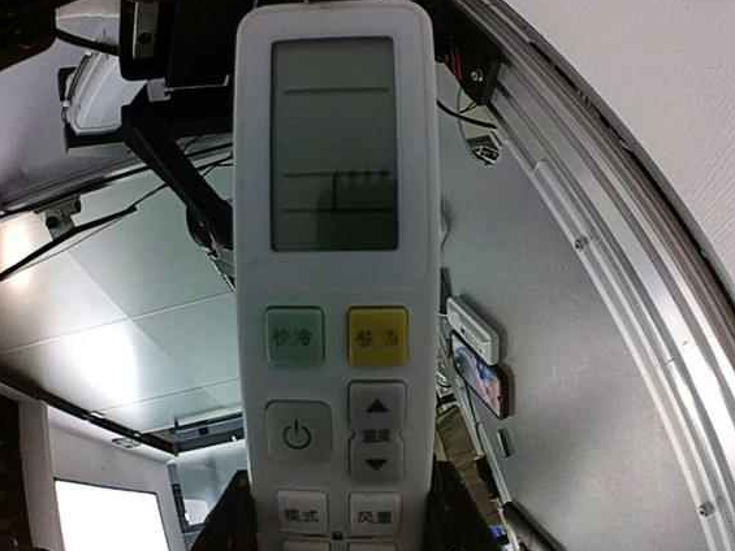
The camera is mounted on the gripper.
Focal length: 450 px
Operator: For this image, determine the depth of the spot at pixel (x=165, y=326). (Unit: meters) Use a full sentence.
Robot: The camera sees the spot at pixel (x=165, y=326) at a depth of 1.866 m.
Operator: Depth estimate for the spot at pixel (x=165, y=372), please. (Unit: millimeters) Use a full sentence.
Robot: Looking through the camera, the spot at pixel (x=165, y=372) is about 2254 mm away.
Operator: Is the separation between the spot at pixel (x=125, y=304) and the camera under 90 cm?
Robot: no
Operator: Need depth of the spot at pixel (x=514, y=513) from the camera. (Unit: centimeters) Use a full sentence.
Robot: In this image, the depth of the spot at pixel (x=514, y=513) is roughly 59.9 cm.
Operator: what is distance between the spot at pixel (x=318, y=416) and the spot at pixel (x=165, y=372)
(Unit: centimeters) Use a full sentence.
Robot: distance from the spot at pixel (x=318, y=416) to the spot at pixel (x=165, y=372) is roughly 249.0 cm
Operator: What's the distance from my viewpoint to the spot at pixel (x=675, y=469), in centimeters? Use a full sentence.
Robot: In this image, the depth of the spot at pixel (x=675, y=469) is roughly 28.0 cm.
